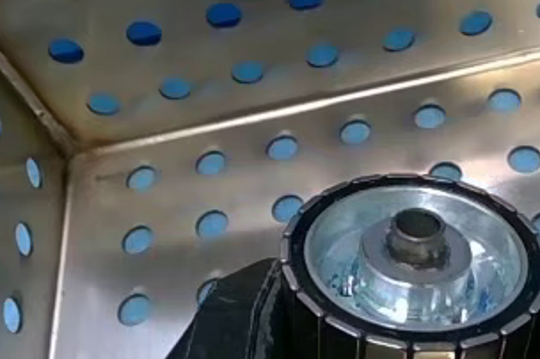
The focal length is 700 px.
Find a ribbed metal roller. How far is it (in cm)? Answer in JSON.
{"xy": [416, 274], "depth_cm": 8.7}
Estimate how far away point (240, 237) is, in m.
0.128
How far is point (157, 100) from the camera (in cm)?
13.7
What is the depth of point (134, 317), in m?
0.122
